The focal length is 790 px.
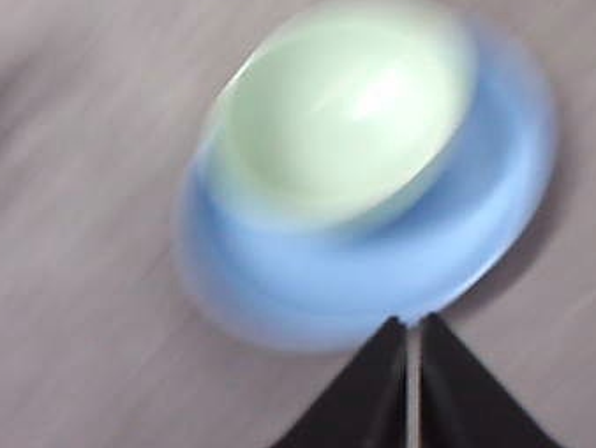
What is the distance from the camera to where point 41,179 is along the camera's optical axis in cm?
53.6

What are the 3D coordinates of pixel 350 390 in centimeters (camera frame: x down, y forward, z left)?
(2.0, 9.9, -0.6)

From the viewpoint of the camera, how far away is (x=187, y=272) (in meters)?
0.46

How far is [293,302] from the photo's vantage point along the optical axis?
0.43 m

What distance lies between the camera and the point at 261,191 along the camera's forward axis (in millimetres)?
445

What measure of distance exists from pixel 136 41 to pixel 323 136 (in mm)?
186

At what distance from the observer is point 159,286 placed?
46.5cm

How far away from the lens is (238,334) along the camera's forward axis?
0.43 meters

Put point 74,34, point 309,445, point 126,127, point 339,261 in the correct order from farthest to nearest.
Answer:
point 74,34, point 126,127, point 339,261, point 309,445

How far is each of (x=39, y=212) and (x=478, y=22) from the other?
11.87 inches

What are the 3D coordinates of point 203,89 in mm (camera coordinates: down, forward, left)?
(-90, 539, 63)

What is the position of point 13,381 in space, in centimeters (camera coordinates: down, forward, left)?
(8.3, 46.1, 14.9)

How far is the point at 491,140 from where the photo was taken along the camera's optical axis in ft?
1.47

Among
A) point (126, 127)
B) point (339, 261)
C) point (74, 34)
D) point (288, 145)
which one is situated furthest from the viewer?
point (74, 34)

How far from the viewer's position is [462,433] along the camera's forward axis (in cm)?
8.7

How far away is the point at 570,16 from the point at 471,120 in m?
0.10

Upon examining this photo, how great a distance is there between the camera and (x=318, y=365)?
1.346 ft

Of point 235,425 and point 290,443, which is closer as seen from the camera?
point 290,443

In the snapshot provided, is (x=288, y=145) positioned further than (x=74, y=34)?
No

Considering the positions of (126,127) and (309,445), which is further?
(126,127)

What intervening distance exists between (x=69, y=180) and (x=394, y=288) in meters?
0.23

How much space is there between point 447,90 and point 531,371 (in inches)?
5.90

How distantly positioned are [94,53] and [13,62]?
6.3cm
